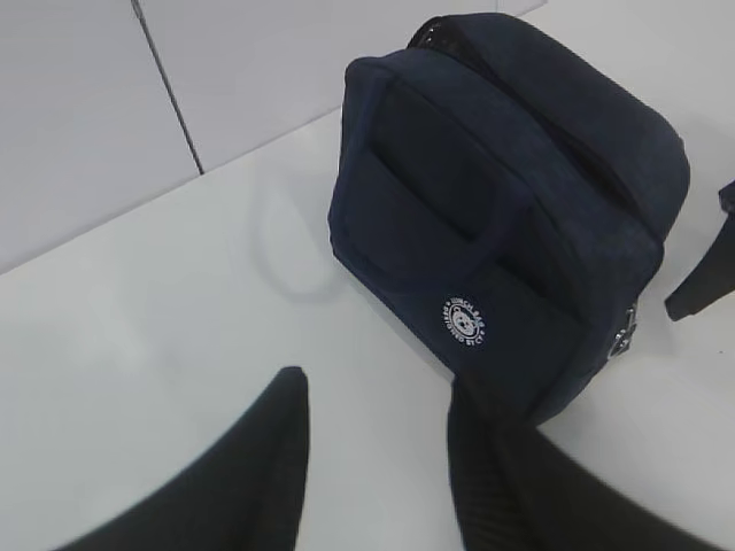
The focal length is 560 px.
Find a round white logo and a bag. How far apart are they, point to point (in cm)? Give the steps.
Round white logo: pixel (463, 320), depth ≈ 37.1 cm
Bag: pixel (511, 189), depth ≈ 29.5 cm
Difference across the image ≈ 7.8 cm
Depth difference = 37.1 - 29.5 = 7.6 cm
Total distance = sqrt(difference across the image^2 + depth difference^2) = sqrt(7.8^2 + 7.6^2) = 10.9 cm
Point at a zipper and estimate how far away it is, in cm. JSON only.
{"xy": [440, 35], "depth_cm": 37.0}
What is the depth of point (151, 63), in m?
0.476
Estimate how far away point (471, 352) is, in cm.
38.2
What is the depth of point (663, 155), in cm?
30.0
